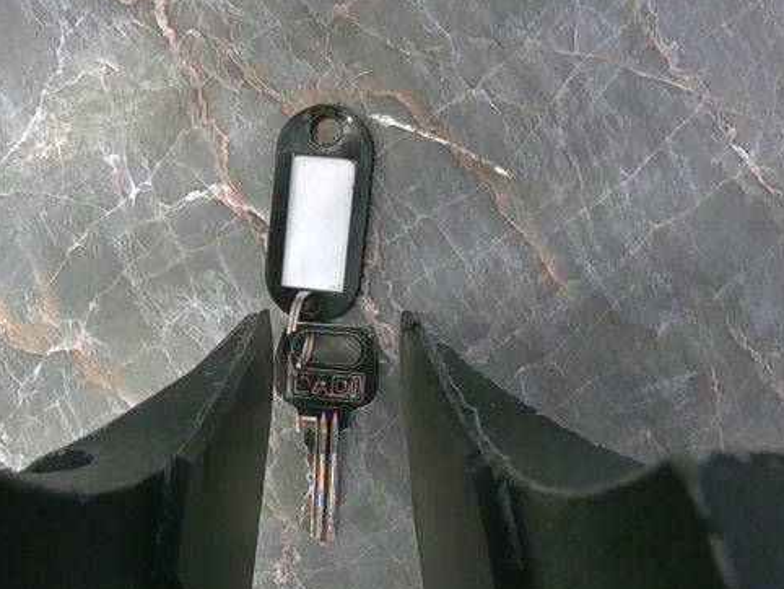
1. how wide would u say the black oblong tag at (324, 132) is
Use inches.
0.8 in
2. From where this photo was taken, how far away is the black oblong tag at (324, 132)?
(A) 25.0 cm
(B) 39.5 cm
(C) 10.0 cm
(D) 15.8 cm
D
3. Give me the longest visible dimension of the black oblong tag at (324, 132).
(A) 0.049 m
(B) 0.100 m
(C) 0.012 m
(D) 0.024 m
A
